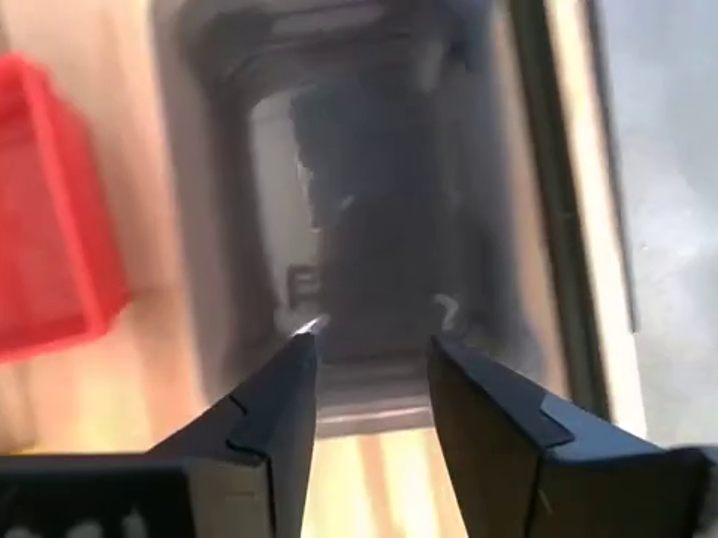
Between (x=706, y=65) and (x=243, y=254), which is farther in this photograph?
(x=706, y=65)

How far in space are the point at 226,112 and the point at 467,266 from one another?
0.605 feet

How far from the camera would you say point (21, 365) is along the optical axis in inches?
12.39

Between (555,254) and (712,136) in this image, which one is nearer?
(555,254)

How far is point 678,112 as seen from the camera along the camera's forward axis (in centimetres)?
112.4

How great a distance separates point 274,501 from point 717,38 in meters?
1.429

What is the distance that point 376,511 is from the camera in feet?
1.070

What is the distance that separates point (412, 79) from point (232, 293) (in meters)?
0.179

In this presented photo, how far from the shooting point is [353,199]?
1.030ft

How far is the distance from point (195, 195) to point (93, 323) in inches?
4.12

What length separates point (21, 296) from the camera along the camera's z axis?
30.9 centimetres

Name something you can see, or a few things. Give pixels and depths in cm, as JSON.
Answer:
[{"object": "grey baskets", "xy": [352, 195], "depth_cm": 31.4}]

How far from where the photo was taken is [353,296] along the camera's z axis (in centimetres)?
31.8

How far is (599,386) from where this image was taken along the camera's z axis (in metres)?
0.314

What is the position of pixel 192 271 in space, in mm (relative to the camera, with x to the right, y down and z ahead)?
(-110, 1, 314)

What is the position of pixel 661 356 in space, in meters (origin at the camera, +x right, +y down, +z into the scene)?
(0.702, 0.204, 1.166)

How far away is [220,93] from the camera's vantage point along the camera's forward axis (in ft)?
1.011
